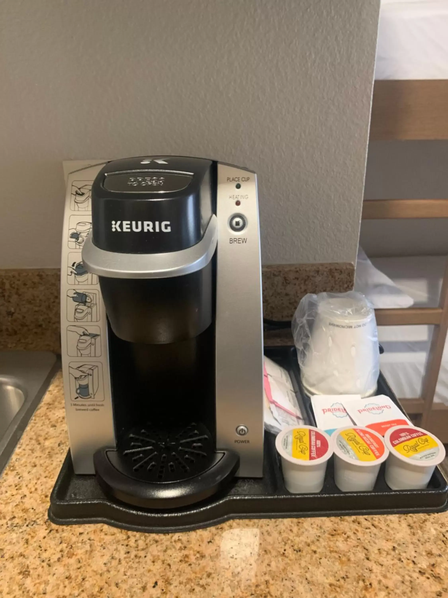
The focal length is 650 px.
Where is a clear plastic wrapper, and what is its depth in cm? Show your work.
Location: (336, 343)
Endpoints: (327, 293), (347, 393)
Span in pixels = √((347 - 327)² + (393 - 293)²) = 102 px
Physical span ≈ 10.4 cm
Depth = focal length × physical span / span in pixels = 650 × 10.4 / 102 = 66.3 cm
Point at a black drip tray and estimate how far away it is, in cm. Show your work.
Location: (165, 466)
Endpoints: (95, 470), (239, 462)
Span in pixels = √((239 - 95)² + (470 - 462)²) = 144 px
Physical span ≈ 12.2 cm
Depth = focal length × physical span / span in pixels = 650 × 12.2 / 144 = 55.1 cm
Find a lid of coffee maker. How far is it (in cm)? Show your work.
Location: (152, 204)
Endpoints: (92, 219), (210, 189)
Span in pixels = √((210 - 92)² + (219 - 189)²) = 122 px
Physical span ≈ 8.8 cm
Depth = focal length × physical span / span in pixels = 650 × 8.8 / 122 = 46.9 cm
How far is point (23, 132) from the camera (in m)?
0.69
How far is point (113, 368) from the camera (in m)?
0.56
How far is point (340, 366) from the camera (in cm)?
65.6
